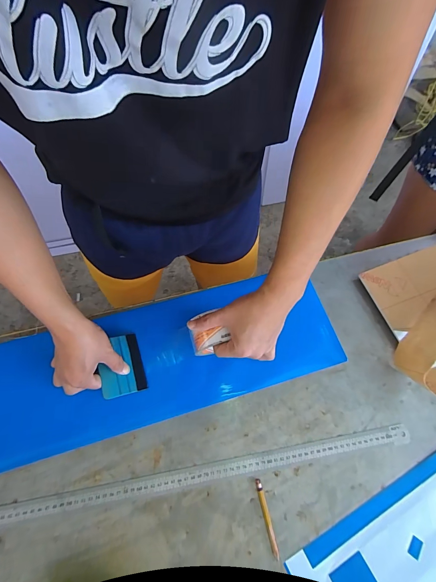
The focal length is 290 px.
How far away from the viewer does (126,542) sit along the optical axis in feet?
1.33

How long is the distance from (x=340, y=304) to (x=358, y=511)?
33.1cm

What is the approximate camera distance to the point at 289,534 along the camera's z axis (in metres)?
0.42

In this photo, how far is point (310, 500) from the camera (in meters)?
0.44

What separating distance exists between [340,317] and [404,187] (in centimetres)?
52.8

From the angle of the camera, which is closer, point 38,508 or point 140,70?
point 140,70

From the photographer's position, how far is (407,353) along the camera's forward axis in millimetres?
498

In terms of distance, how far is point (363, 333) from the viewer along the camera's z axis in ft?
1.78

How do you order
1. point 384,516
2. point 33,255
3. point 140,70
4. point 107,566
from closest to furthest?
point 140,70 < point 33,255 < point 107,566 < point 384,516

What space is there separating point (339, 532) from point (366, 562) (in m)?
0.04

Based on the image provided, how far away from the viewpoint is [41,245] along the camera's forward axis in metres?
0.36

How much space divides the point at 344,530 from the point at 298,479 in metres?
0.09

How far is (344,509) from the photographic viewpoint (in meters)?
0.44

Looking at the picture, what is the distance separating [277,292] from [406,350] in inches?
11.81

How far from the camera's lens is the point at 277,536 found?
0.42m

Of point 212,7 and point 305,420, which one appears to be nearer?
point 212,7

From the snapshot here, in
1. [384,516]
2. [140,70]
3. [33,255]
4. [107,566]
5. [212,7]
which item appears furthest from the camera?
[384,516]

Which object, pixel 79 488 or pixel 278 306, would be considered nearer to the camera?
pixel 278 306

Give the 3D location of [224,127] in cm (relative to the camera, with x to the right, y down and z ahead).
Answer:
(0.6, -14.5, 25.8)

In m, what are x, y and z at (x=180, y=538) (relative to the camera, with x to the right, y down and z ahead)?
(-0.054, 0.350, 0.412)

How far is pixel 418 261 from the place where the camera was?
1.924ft

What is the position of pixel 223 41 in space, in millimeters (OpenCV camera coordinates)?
(4, -160, 187)

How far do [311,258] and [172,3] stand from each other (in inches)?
10.69
